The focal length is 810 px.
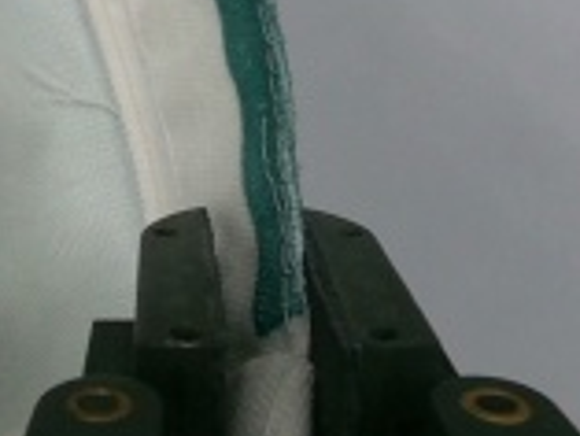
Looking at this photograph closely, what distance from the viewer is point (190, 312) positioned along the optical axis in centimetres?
8.0

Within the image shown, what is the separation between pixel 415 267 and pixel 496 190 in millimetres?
35

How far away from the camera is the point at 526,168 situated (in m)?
0.244

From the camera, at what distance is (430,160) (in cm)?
23.9

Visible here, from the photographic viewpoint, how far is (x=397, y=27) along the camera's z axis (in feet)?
0.825

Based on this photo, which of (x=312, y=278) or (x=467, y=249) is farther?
(x=467, y=249)

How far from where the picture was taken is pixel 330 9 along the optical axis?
0.249 meters

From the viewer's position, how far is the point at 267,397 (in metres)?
0.085

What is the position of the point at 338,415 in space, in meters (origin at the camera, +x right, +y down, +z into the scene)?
(0.004, 0.019, 0.077)

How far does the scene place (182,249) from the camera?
3.64 inches

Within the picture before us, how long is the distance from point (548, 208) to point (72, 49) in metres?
0.152

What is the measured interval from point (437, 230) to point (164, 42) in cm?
12.5

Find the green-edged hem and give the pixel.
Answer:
(253, 60)

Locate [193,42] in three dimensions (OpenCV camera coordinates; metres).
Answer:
(-0.015, -0.027, 0.124)

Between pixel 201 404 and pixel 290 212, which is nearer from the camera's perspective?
pixel 201 404

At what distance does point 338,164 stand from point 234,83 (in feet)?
0.387

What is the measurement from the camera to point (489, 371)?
221mm

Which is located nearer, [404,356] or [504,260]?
[404,356]
